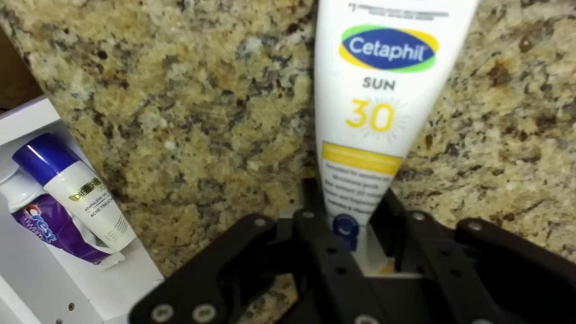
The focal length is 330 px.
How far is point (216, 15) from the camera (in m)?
0.149
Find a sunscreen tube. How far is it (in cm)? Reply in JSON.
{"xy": [389, 42], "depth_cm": 13.1}
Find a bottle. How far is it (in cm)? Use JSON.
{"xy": [69, 180], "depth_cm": 28.1}
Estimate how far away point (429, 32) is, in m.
0.129
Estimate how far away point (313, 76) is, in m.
0.158
